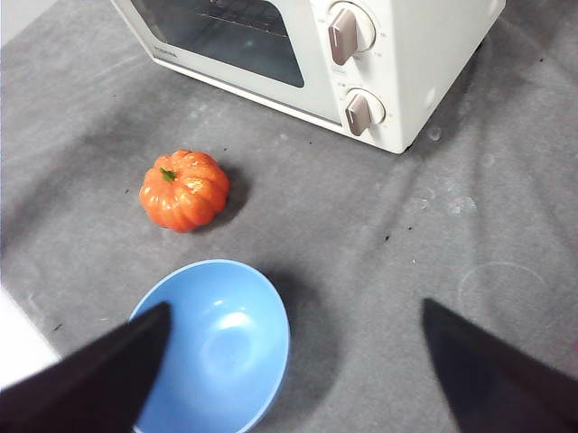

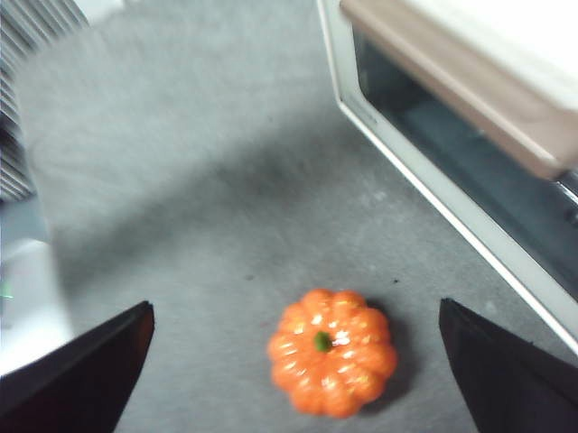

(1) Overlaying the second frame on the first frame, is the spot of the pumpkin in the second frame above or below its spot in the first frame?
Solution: Below
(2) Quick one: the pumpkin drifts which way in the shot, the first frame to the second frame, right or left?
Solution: Right
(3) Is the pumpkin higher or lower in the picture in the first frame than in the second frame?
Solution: Higher
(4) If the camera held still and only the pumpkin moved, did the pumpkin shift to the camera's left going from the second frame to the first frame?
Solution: Yes
